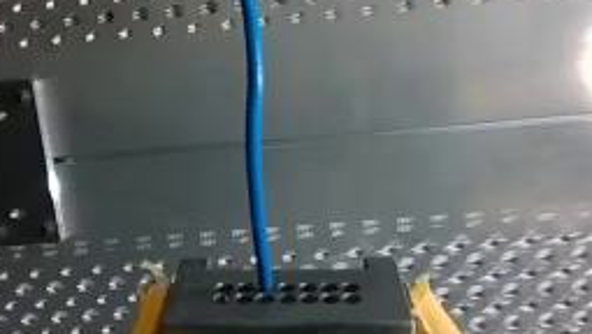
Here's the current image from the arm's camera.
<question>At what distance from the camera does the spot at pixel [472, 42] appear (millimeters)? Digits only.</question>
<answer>397</answer>
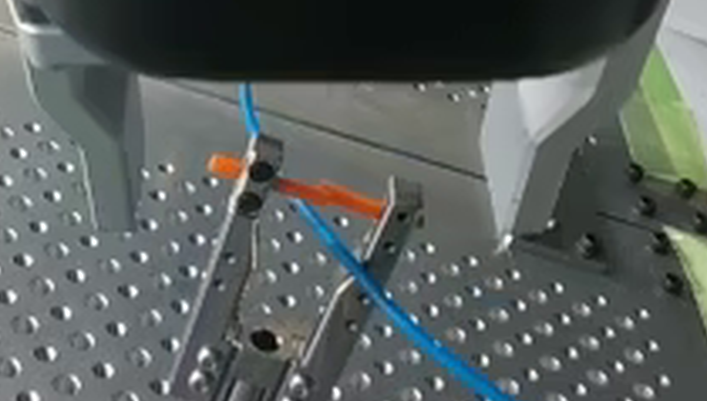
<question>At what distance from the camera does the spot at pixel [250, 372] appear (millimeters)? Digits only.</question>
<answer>202</answer>
